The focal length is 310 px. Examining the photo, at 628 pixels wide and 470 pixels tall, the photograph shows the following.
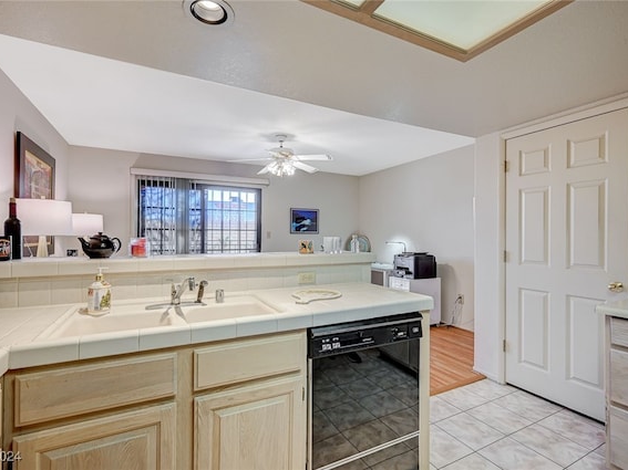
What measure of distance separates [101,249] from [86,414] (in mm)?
813

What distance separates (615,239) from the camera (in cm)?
201

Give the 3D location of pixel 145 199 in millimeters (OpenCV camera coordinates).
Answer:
(-2505, -526, 4656)

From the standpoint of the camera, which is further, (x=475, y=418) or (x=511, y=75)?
(x=475, y=418)

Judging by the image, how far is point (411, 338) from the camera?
5.29 feet

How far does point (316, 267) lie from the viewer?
212 cm

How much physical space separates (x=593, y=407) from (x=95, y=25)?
3531 millimetres

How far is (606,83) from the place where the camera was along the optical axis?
1.83m

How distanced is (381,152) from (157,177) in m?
3.35

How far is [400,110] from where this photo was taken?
7.24 ft

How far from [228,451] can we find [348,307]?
76 centimetres

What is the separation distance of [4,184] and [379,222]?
16.4 feet

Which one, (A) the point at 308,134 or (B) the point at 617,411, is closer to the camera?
(B) the point at 617,411

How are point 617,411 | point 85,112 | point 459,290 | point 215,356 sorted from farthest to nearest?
point 459,290
point 85,112
point 617,411
point 215,356

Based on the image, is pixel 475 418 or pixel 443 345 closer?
pixel 475 418

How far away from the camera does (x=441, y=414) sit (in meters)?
2.22

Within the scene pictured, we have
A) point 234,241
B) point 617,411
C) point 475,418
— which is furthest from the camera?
point 234,241

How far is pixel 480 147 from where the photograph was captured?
2.83m

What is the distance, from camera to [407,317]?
5.36 ft

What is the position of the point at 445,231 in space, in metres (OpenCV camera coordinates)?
(1.90, -0.05, 4.51)

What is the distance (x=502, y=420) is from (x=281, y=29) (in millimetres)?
2689

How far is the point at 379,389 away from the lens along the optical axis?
154 centimetres

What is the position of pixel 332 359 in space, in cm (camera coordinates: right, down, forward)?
(9, 57, 143)
